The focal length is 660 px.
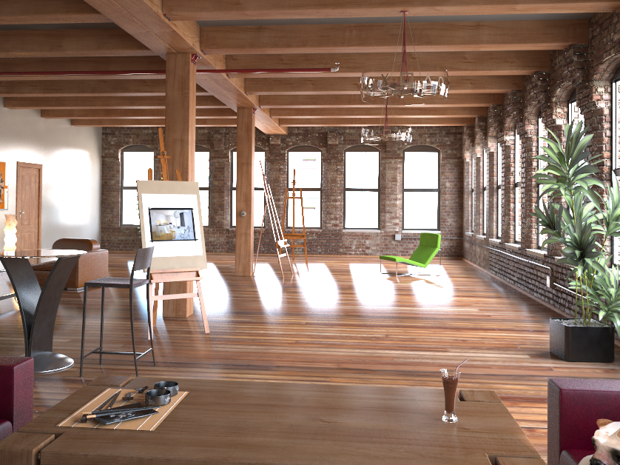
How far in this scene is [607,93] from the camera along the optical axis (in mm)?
7051

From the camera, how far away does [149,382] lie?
2.90 metres

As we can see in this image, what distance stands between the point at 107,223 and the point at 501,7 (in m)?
13.5

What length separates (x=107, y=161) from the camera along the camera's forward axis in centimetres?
1710

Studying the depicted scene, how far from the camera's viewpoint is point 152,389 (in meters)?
2.80

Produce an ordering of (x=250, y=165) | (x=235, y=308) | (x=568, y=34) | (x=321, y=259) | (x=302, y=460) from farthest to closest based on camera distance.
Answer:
(x=321, y=259)
(x=250, y=165)
(x=235, y=308)
(x=568, y=34)
(x=302, y=460)

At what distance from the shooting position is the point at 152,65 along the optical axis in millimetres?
9013

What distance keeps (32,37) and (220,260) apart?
828 cm

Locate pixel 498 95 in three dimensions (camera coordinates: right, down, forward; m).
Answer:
(3.32, -2.42, 11.52)

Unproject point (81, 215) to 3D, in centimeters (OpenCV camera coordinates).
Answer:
(-561, -43, 1596)

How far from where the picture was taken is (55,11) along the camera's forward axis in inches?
240

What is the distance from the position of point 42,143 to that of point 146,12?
29.6ft

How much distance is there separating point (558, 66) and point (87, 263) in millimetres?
7210

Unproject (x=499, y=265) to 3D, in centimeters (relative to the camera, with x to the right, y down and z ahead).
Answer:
(342, 59, 1201)

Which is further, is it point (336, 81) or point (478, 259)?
point (478, 259)

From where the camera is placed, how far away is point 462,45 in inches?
286

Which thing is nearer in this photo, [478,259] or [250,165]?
[250,165]

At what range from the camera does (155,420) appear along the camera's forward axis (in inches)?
94.1

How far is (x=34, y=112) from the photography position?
44.1 ft

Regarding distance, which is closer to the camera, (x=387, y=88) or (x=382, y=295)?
(x=387, y=88)

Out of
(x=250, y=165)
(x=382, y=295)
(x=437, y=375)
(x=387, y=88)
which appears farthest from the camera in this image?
(x=250, y=165)

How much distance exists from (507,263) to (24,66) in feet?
27.3

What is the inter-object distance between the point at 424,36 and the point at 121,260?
9.89m
